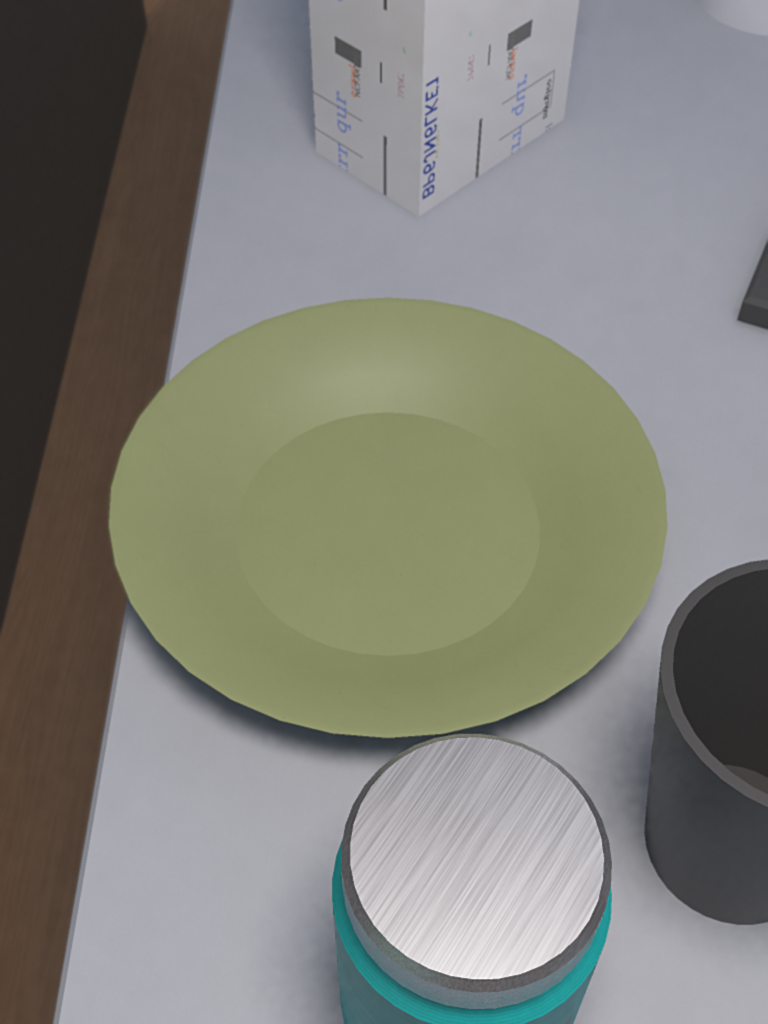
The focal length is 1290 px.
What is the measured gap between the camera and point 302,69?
626 mm

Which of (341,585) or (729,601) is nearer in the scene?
(729,601)

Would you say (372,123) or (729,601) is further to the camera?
(372,123)

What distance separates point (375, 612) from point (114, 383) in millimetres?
1239

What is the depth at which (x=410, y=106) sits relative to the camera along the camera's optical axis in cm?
51.9

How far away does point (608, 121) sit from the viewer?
1.973 feet

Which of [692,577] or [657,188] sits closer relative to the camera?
[692,577]

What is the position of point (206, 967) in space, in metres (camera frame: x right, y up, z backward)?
(-0.050, -0.128, -0.361)

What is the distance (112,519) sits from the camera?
42.7cm

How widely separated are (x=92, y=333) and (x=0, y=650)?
0.478m

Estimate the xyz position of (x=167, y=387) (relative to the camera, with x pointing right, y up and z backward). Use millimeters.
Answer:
(-78, 45, -464)

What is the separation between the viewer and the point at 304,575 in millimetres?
438

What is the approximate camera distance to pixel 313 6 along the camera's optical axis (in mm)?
527

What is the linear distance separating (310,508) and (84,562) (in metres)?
1.032

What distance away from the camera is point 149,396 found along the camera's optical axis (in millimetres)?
1593

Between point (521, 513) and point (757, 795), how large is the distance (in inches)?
7.01

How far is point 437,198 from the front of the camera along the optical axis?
561 millimetres
